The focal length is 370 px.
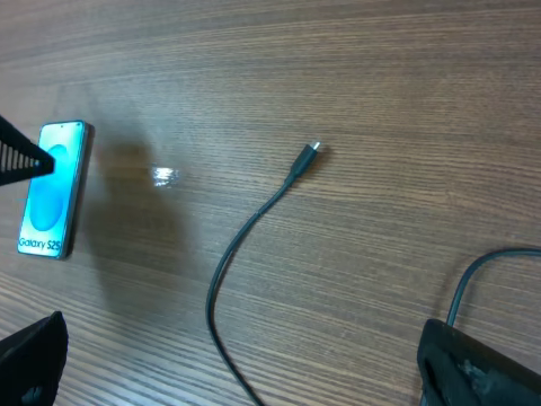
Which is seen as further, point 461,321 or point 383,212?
point 383,212

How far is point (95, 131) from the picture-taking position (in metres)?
0.371

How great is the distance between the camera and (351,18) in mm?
303

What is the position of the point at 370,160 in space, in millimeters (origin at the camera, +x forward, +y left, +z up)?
(274, -73, 31)

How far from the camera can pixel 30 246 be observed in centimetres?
35.6

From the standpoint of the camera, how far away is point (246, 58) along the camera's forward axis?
32.8cm

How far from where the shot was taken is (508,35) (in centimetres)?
26.2

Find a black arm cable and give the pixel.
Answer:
[519,252]

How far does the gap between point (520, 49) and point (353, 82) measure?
4.31 inches

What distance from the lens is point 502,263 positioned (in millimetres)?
236

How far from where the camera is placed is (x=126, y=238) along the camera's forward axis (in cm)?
33.0

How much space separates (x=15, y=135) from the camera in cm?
27.2

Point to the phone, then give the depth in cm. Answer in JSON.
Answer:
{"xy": [55, 203], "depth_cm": 35.5}

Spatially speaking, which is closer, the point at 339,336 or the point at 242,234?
the point at 339,336

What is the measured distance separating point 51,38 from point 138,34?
13.9 centimetres

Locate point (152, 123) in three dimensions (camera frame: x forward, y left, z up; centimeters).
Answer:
(34.8, 11.5, 7.7)

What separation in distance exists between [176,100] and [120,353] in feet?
0.770

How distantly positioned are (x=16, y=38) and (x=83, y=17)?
0.118 m

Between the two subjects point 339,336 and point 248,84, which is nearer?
point 339,336
